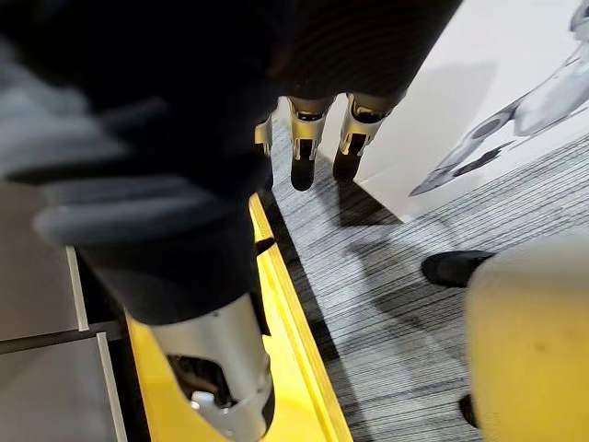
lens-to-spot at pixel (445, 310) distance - 0.511 m
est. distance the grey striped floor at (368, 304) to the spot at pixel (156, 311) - 0.578 m
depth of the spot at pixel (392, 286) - 0.564 m
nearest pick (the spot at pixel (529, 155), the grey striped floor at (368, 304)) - The spot at pixel (529, 155)
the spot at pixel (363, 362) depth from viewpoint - 0.595 m
